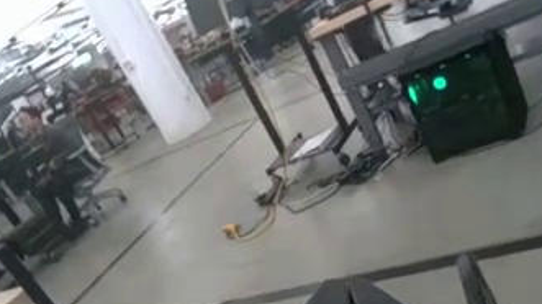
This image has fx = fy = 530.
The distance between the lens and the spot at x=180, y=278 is 2.843 m.
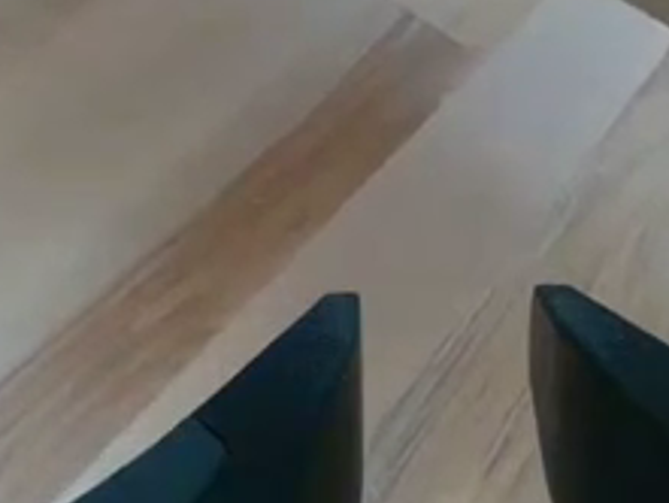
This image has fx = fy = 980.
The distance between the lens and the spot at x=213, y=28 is 0.297 m.
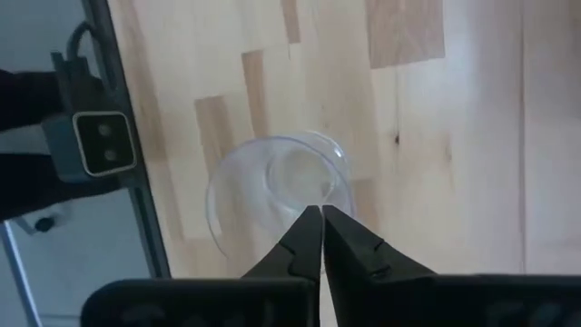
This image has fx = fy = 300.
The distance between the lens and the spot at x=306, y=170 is 0.213 m.
